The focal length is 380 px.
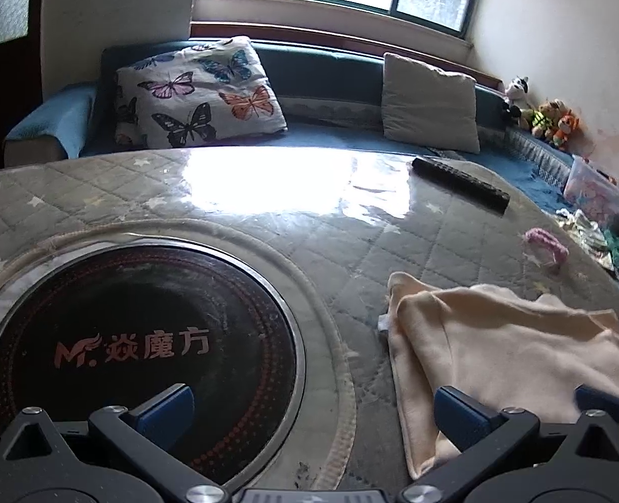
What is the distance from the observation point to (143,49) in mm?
1401

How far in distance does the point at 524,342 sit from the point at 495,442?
0.221 m

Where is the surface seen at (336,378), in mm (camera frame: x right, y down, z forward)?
(17, 82, 235)

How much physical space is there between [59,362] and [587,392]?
1.189ft

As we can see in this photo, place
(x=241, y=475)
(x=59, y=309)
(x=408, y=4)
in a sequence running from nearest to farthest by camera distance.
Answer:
(x=241, y=475), (x=59, y=309), (x=408, y=4)

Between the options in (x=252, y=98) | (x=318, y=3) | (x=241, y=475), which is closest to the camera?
(x=241, y=475)

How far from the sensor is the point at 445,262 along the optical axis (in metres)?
0.365

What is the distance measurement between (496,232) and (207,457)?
429 millimetres

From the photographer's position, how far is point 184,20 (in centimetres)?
150.7

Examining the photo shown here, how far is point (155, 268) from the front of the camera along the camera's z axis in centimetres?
29.6

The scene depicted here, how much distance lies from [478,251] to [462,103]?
5.824 ft

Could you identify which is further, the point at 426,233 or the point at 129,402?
the point at 426,233

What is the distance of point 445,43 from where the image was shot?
245.4 centimetres

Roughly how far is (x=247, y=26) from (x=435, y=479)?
2192 millimetres

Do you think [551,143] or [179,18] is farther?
[551,143]

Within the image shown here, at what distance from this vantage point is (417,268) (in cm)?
34.8

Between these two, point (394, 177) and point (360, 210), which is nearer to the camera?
point (360, 210)

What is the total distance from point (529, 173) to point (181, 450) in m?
2.150

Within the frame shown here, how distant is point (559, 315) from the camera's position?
284mm

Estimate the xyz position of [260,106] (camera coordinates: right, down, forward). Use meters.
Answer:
(-0.197, -0.592, 1.439)

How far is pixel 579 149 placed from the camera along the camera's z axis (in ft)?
5.638

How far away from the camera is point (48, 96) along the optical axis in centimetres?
143.6

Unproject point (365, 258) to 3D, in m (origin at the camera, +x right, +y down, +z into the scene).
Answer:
(0.052, 0.006, 0.345)
